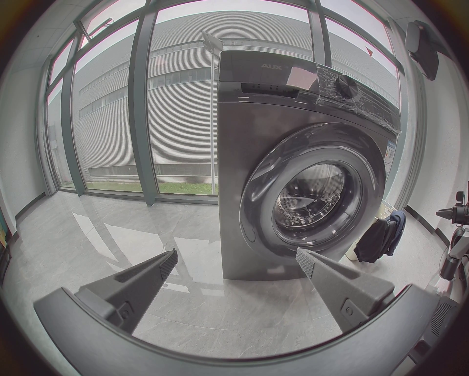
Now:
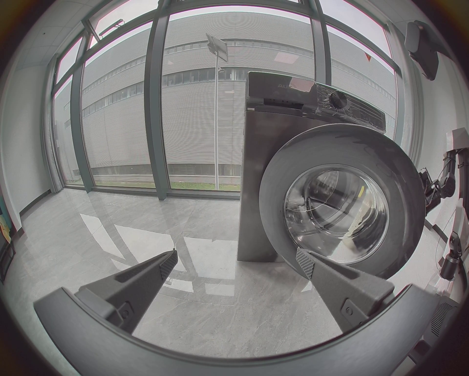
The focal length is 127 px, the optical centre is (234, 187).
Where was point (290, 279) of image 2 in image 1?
[282, 300]
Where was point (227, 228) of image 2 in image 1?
[216, 238]
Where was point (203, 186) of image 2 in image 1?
[193, 191]
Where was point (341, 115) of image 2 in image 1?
[350, 108]
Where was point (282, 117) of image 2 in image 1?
[270, 109]
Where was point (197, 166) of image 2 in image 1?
[185, 169]
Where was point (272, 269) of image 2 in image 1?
[262, 289]
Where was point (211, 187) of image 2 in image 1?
[201, 191]
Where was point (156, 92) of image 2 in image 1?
[142, 91]
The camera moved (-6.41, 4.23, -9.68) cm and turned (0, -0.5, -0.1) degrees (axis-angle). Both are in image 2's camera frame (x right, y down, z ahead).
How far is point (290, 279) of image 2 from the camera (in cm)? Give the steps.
Match in image 1: (282, 300)
Lens distortion: too large to triangulate
Depth ≈ 54.0 cm
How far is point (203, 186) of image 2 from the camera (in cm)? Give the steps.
Match in image 1: (193, 191)
Lens distortion: small
Corrected for the turn = (193, 191) rotated by (0, 0.5, 0.1) degrees = (194, 191)
Parallax in x = 194 - 203 = -9 px, too small to triangulate
Depth ≈ 129.8 cm
